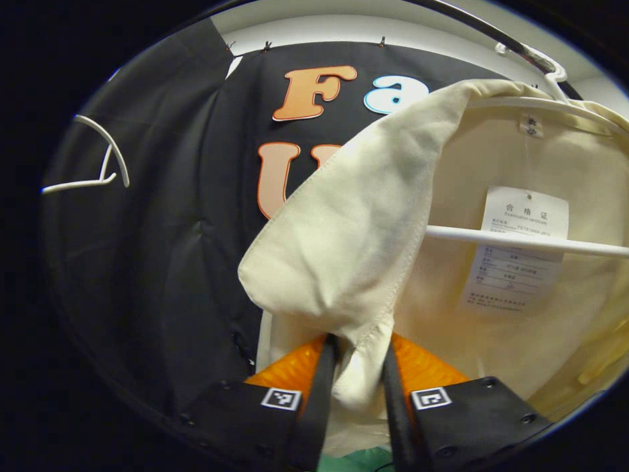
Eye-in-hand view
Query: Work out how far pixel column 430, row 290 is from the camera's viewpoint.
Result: About 4.5 in.
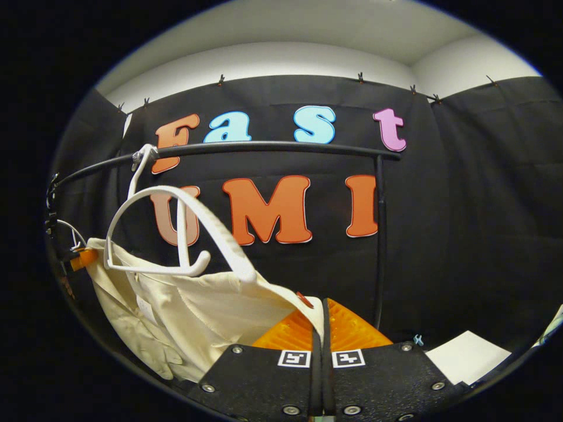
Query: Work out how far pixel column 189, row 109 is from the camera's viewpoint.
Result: About 32.1 in.
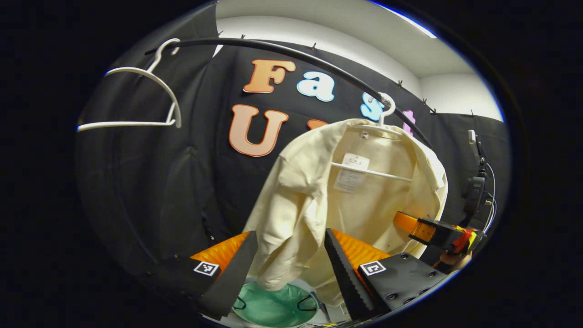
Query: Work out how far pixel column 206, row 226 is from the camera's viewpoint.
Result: About 34.2 in.
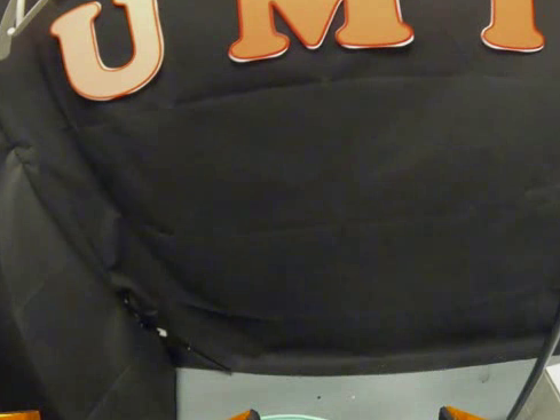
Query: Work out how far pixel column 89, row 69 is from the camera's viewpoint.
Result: About 29.8 in.
